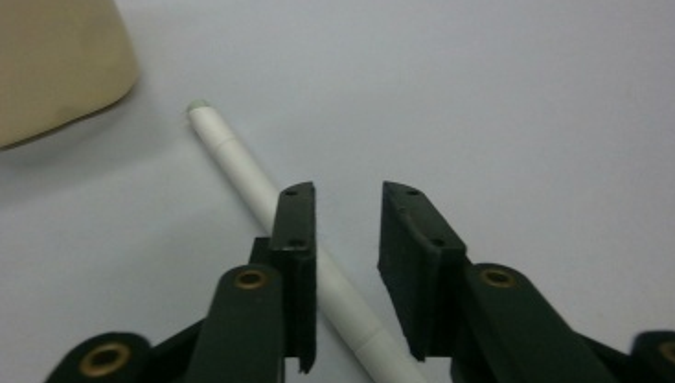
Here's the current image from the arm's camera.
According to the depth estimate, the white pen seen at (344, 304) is 13.2 cm from the camera.
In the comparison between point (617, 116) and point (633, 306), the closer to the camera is point (633, 306).
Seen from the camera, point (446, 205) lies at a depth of 16.4 cm.
